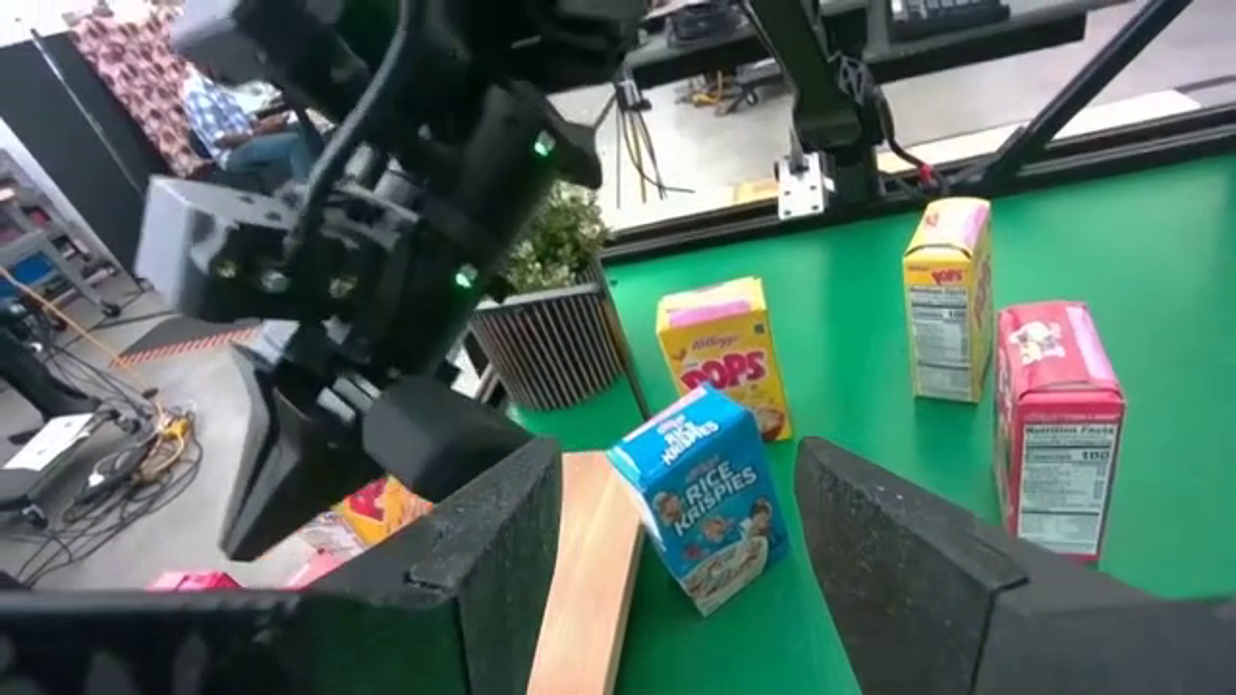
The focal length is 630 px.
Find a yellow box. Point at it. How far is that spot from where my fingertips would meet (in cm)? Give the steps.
Where the fingertips would meet: at (681, 462), depth ≈ 11.0 cm
Yellow box: at (715, 331), depth ≈ 41.2 cm
Forward = object depth − fingertip depth = 41.2 − 11.0 = 30.2 cm
Right of the fingertips ≈ 5.1 cm
Down from the fingertips ≈ -3.4 cm
Total distance = √(forward² + right² + down²) = √(30.2² + 5.1² + (-3.4)²) = 30.8 cm
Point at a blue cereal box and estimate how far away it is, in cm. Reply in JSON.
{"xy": [688, 460], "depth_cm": 31.8}
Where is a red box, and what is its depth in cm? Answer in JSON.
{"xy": [1057, 385], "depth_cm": 27.6}
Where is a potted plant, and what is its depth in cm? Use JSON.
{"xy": [547, 334], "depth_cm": 53.1}
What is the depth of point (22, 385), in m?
2.80
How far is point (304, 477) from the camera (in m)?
0.23
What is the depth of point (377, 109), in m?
0.19
